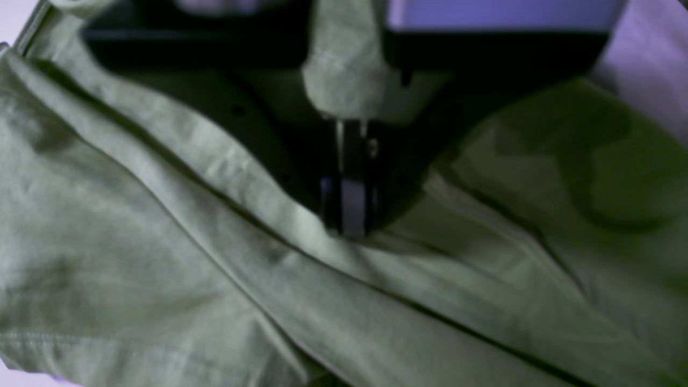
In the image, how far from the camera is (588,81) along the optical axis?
13.6cm

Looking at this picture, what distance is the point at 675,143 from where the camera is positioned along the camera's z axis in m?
0.126

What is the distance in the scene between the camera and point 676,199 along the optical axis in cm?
12.3

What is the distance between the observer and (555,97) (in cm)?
13.5
